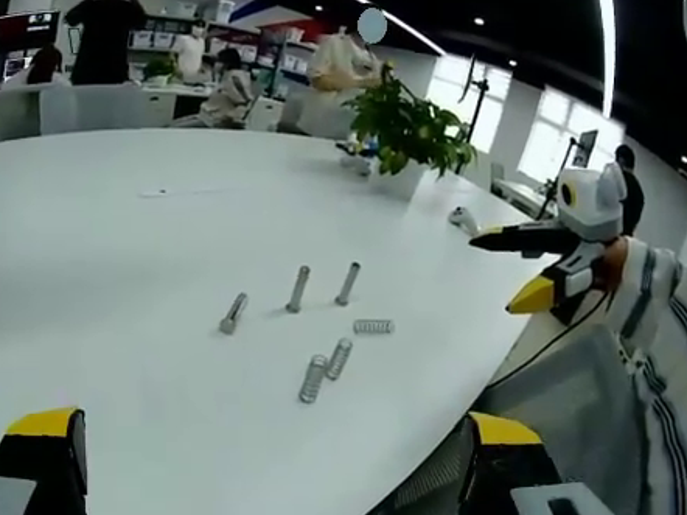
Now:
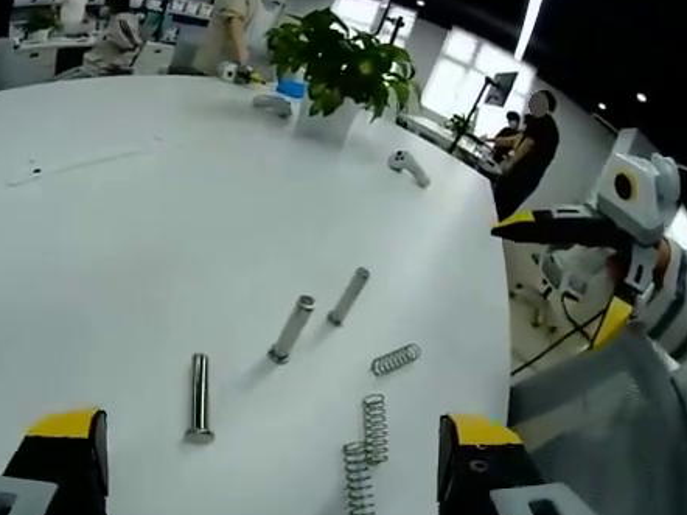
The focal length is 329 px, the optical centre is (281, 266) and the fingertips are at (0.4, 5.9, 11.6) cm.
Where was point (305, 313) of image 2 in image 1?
[304, 276]
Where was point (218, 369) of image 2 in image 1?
[252, 305]
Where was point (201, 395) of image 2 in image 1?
[236, 312]
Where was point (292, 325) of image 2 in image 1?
[298, 287]
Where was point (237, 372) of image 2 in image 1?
[263, 309]
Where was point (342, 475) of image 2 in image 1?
[305, 377]
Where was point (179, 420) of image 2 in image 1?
[217, 321]
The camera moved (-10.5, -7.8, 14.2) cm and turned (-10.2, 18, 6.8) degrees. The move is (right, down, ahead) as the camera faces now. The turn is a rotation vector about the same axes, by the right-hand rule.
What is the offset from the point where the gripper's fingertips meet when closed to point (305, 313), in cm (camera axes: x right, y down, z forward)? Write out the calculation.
In image 1: (304, 276)
Lens distortion: small
Without the rotation = (304, 276) rotated by (10.2, -18, -6.8) degrees = (196, 220)
Shift in x = 196 - 305 = -109 px
Pixels from centre = 196 - 281 = -85 px
Depth = (focal length × move right - pixels from centre × move ahead) / shift = (329 × (-10.5) - (-85) × 14.2) / (-109) = (-3454.5 - (-1207)) / (-109) = -2247.5 / (-109) = 20.6 cm
Right of the camera = (x - centre x) × depth / focal length = (305 - 281) × 20.6 / 329 = 1.5 cm
Down from the camera = (y - centre y) × depth / focal length = (313 - 266) × 20.6 / 329 = 2.9 cm
From the fingertips = (right, down, depth) - fingertips = (1.5, 2.9, 20.6) - (0.4, 5.9, 11.6) = (1.1, -3.0, 9.0) cm
Between the fingers? no
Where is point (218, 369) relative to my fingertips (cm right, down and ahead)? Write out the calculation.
In image 1: (252, 305)
Lens distortion: small
Without the rotation = (252, 305) rotated by (10.2, -18, -6.8) degrees = (143, 257)
Shift in y = 257 - 369 = -112 px
Pixels from centre = 257 - 266 = -9 px
Depth = (focal length × move down - pixels from centre × move ahead) / shift = (329 × (-7.8) - (-9) × 14.2) / (-112) = (-2566.2 - (-127.8)) / (-112) = -2438.4 / (-112) = 21.8 cm
Right of the camera ≈ -4.4 cm
Down from the camera ≈ 7.2 cm
From the fingertips = (right, down, depth) - fingertips = (-4.4, 7.2, 21.8) - (0.4, 5.9, 11.6) = (-4.8, 1.3, 10.2) cm
Between the fingers? no
